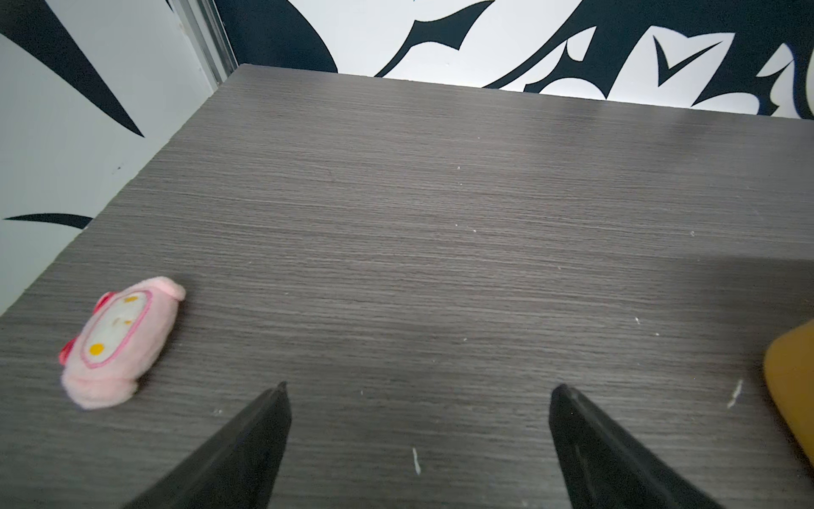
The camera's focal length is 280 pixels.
Sideways, where's the small pink plush compared to the fingertips?
Answer:
Left 5.6 inches
how far do the fingers have to go forward to get to the small pink plush
Answer:
Approximately 1.6 inches
